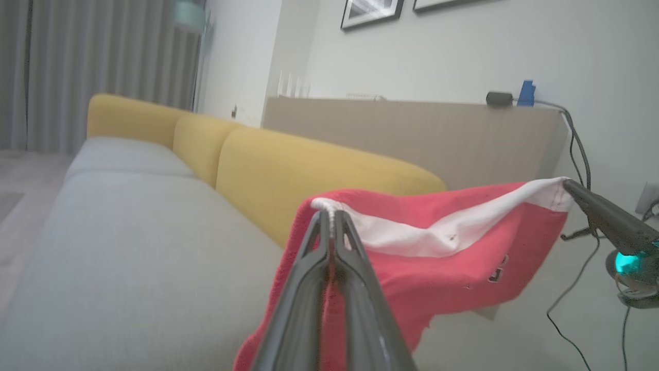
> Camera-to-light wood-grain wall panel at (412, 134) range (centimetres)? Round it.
87
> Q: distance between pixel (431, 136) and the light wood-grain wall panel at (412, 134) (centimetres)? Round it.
7
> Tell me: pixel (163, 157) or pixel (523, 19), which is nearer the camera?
pixel (523, 19)
